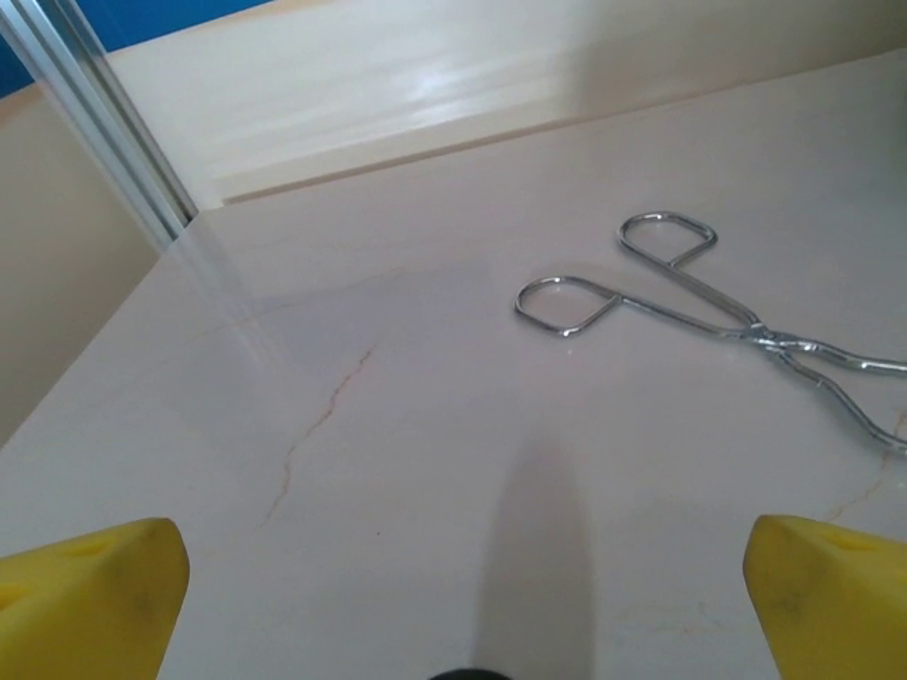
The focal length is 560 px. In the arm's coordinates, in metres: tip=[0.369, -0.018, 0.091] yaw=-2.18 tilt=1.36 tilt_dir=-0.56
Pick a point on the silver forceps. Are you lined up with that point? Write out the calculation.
Silver forceps: at (763, 337)
Spot straight below the gripper: below the image
Gap right in the image ≈ 0.101 m
Gap up in the image ≈ 0.114 m
Image right, in the arm's axes = (cos(yaw), sin(yaw)) = (cos(-2.18), sin(-2.18)) = (-0.572, -0.820)
Image up, in the arm's axes = (-sin(yaw), cos(yaw)) = (0.820, -0.572)
Move = gap right × image right + gap up × image up = 0.101 × (-0.572, -0.820) + 0.114 × (0.820, -0.572) = (0.036, -0.148) m
Target = tip + move = (0.369, -0.018) + (0.036, -0.148) = (0.405, -0.166) m
Length of the move = √(0.036² + (-0.148)²) = 0.152 m
Lined up (within 0.02 m)? 0.152 ≥ 0.02, so no
